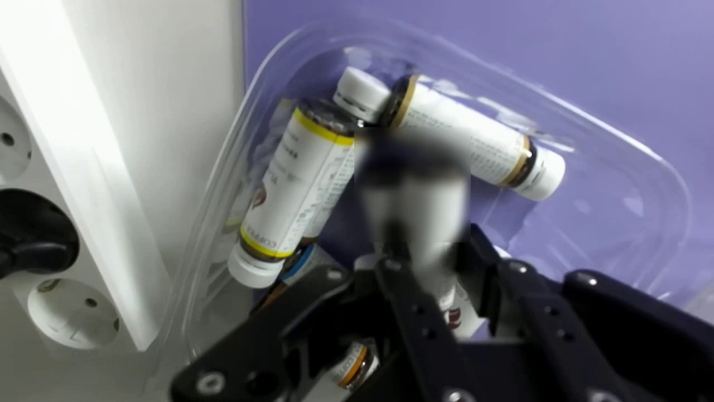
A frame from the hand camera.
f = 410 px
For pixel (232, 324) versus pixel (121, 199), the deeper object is pixel (232, 324).
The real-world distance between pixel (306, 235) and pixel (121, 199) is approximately nine centimetres.
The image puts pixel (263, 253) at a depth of sixteen centimetres.
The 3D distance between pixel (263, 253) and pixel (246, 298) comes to eight centimetres.
